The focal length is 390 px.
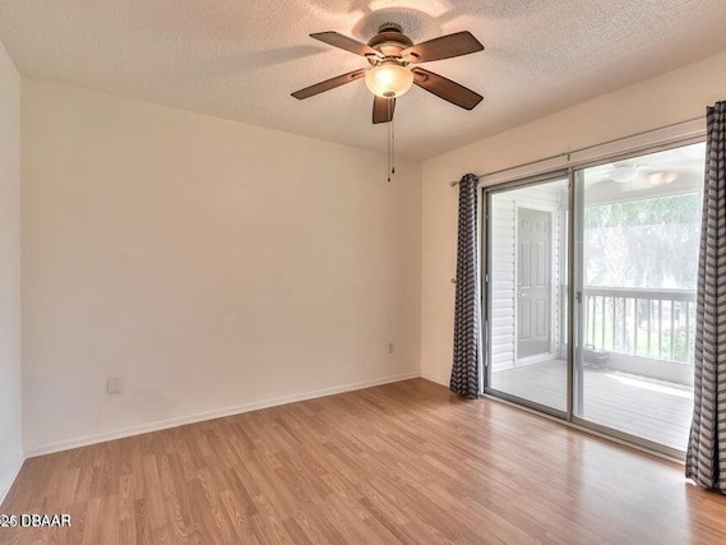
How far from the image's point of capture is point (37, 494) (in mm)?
2200

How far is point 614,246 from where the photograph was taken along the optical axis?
112 inches

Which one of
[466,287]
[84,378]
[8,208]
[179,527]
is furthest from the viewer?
[466,287]

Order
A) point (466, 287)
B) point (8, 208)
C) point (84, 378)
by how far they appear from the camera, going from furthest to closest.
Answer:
1. point (466, 287)
2. point (84, 378)
3. point (8, 208)

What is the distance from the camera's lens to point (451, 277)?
4067 millimetres

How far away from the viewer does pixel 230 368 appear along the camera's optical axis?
10.9ft

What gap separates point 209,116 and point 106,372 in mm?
2096

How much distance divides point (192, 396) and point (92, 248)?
4.37 ft

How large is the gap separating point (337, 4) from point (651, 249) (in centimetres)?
258

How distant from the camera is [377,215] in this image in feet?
13.5

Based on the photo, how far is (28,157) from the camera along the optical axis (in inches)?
103

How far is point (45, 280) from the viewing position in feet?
8.69

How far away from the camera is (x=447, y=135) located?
3585mm

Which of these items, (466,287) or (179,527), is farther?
(466,287)

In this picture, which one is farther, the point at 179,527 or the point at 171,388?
the point at 171,388

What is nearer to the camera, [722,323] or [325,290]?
[722,323]

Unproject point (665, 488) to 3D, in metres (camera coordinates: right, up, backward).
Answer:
(1.71, -1.21, -2.11)

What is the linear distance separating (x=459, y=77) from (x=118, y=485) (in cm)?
321

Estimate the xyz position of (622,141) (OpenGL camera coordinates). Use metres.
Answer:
(1.80, 0.91, -2.61)

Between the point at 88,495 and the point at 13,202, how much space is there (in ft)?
5.83

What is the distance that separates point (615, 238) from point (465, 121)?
1.51 metres

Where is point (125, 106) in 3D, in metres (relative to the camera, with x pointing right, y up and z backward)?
(-1.72, 1.21, -2.89)

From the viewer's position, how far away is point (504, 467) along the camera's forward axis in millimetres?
2384
